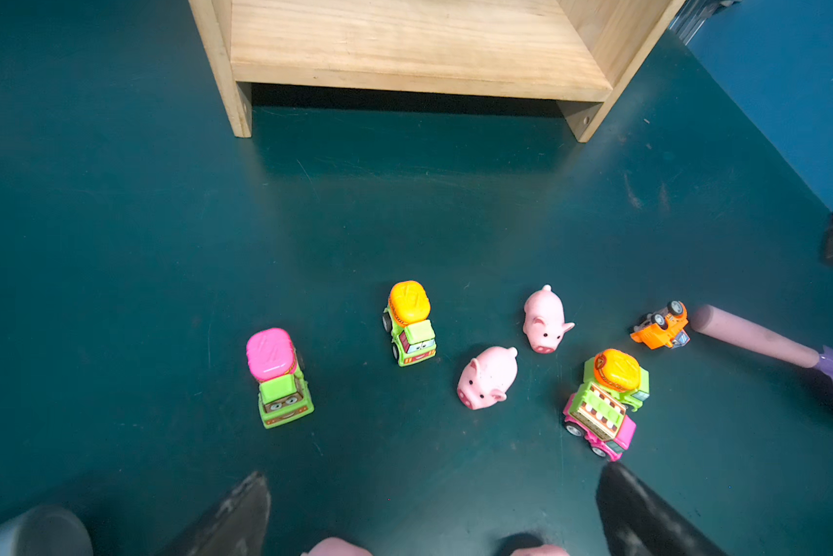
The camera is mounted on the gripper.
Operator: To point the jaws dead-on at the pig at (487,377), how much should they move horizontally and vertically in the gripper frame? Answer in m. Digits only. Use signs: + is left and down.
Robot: [-0.042, 0.063]
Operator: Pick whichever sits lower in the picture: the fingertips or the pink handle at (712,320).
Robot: the fingertips
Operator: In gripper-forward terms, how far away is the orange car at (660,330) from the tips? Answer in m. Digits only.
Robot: 0.176
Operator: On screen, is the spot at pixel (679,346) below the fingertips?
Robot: no
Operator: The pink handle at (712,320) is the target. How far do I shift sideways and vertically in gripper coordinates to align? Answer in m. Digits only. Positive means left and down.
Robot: [-0.267, 0.069]
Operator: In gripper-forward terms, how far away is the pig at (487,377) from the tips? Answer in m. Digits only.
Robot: 0.118
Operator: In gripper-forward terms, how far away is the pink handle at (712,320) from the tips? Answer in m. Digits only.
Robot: 0.199
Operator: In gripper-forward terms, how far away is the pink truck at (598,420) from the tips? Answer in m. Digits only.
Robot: 0.103
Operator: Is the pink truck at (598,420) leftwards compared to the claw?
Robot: no
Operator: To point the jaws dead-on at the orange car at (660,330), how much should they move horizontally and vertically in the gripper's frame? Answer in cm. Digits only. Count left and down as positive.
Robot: [-20.2, 6.5]
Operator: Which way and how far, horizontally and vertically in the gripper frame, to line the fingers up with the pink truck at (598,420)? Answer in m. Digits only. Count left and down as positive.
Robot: [-0.118, 0.086]
